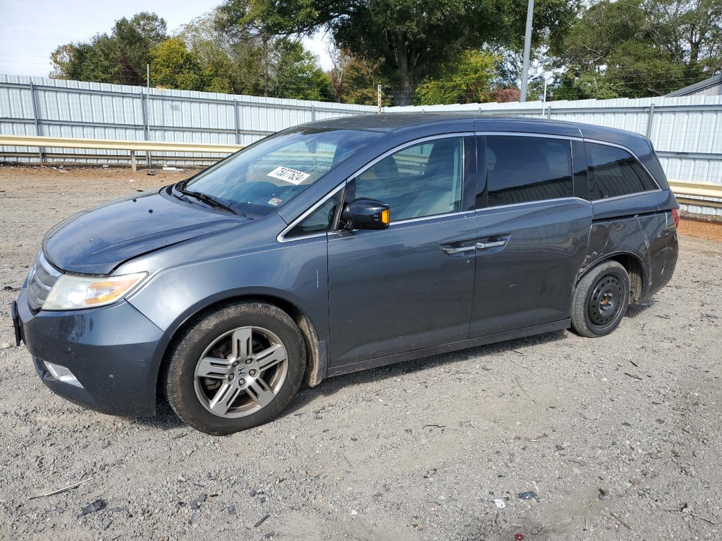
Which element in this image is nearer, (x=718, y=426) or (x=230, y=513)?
(x=230, y=513)

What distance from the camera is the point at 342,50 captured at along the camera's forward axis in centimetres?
4050

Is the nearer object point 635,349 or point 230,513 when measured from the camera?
point 230,513

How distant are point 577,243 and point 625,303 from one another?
103 centimetres

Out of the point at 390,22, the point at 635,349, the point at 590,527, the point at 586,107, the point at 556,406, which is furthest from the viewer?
the point at 390,22

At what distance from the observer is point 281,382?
3.34 meters

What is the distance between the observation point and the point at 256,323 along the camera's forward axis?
10.3 ft

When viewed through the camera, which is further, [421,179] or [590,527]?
[421,179]

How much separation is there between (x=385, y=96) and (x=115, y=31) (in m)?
35.5

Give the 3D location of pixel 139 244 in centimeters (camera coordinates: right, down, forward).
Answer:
(-117, -14, 310)

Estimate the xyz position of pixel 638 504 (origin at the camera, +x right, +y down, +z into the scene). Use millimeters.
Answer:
(1326, 1121, 2797)

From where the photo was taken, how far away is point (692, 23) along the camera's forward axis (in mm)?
43531

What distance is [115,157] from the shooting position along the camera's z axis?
18734 mm

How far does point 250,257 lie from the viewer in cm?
314

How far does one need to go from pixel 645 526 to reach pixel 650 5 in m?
52.6

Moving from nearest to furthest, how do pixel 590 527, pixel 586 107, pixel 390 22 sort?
pixel 590 527
pixel 586 107
pixel 390 22

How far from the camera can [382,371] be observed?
423 cm

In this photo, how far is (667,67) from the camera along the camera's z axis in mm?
42062

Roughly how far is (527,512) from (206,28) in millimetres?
58481

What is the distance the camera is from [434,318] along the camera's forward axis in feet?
12.5

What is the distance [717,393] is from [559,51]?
42.9 m

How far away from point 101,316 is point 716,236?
1073 cm

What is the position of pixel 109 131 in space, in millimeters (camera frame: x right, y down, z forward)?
(-8356, -4613, 19406)
